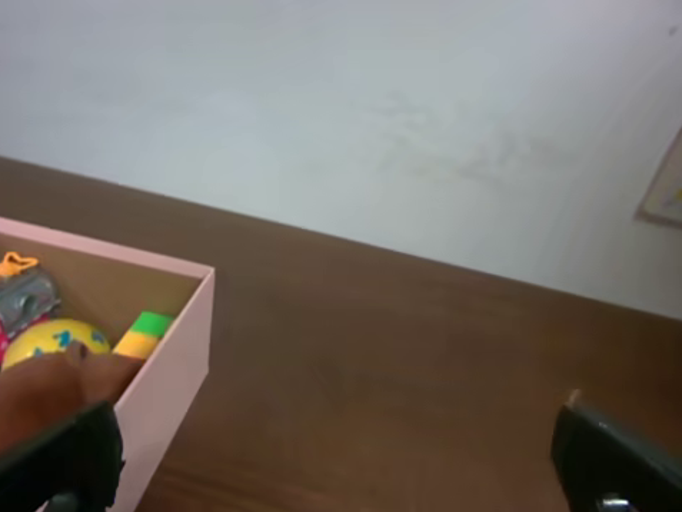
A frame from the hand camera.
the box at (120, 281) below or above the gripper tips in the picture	Above
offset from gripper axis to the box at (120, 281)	Left 17.0 centimeters / down 9.2 centimeters
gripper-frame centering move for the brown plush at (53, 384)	Left 15.4 centimeters / down 9.2 centimeters
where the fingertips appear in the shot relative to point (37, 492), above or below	Above
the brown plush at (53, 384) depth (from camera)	24.4 centimeters
